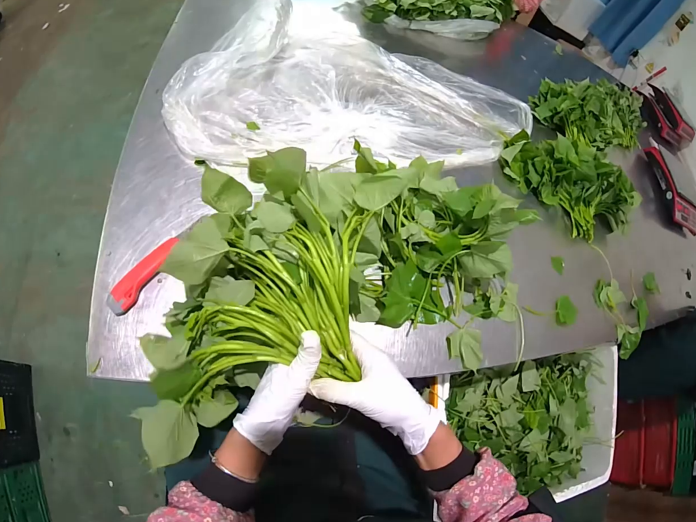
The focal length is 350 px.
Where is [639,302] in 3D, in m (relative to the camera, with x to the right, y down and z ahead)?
(0.725, 0.098, 0.628)

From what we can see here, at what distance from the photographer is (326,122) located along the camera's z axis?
0.575 metres

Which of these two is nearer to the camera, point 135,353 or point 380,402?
point 380,402

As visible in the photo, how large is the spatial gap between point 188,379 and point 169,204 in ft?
1.001

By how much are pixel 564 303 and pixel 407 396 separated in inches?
17.09

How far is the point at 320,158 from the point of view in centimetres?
56.5

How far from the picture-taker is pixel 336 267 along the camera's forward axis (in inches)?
13.23

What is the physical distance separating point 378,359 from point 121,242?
410 mm

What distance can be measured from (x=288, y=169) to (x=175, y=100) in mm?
335

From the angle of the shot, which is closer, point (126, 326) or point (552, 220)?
point (126, 326)

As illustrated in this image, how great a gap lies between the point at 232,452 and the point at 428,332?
32.6 cm

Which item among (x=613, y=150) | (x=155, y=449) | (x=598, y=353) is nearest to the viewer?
(x=155, y=449)

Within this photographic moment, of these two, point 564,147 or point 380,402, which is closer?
point 380,402

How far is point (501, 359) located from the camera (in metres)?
0.522

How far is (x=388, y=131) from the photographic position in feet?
2.022

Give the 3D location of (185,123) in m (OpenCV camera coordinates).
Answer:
(-0.263, -0.228, 0.496)

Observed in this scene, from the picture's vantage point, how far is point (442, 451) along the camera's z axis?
317 mm

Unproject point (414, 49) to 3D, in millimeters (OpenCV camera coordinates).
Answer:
(197, -595, 843)

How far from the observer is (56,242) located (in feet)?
3.485

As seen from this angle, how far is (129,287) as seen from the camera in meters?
0.412

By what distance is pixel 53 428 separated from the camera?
0.787m

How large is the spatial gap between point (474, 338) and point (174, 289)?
1.489ft

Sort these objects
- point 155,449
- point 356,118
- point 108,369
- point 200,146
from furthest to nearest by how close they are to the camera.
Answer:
1. point 356,118
2. point 200,146
3. point 108,369
4. point 155,449
